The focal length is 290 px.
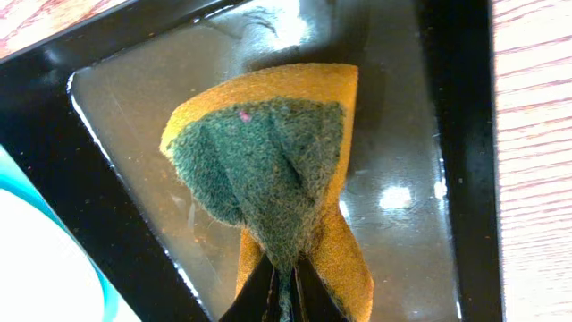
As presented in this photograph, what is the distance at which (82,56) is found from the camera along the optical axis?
0.13m

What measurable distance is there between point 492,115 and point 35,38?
0.20m

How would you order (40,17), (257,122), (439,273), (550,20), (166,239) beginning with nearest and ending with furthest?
1. (257,122)
2. (550,20)
3. (40,17)
4. (439,273)
5. (166,239)

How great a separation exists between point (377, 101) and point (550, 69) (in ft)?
0.23

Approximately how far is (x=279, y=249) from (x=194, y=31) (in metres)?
0.10

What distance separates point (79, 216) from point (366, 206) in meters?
0.15

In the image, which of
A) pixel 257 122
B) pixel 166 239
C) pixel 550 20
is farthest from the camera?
pixel 166 239

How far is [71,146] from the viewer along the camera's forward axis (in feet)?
0.49

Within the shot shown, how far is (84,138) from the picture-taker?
0.513 feet

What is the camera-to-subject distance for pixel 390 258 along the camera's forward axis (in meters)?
0.17

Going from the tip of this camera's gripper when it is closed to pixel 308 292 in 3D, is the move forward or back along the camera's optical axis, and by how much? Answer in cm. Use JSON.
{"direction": "back", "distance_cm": 3.0}

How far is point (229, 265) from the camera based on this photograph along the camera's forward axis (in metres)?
0.19

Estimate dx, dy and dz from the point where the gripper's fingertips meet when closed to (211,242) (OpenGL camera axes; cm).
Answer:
(-4.6, -1.8, -9.0)

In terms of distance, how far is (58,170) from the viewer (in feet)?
0.47

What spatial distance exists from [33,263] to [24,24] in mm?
181

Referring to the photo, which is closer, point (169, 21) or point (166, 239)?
point (169, 21)

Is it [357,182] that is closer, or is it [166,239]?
[357,182]

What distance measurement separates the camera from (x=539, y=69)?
11.9cm

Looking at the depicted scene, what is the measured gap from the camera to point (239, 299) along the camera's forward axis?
6.3 cm

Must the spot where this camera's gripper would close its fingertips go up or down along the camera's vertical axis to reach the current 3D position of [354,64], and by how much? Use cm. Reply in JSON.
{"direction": "up", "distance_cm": 7.6}

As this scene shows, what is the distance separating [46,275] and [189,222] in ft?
0.49

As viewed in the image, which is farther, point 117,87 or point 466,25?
point 117,87

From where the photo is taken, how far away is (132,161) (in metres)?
0.17

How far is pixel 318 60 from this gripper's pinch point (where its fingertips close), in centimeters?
8.6

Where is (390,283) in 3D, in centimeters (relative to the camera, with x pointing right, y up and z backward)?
(6.5, -7.5, -17.7)

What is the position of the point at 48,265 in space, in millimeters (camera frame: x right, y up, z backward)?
(-181, -81, -222)

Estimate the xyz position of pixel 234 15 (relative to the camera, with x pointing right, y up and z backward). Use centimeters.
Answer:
(-2.1, 6.2, -12.3)
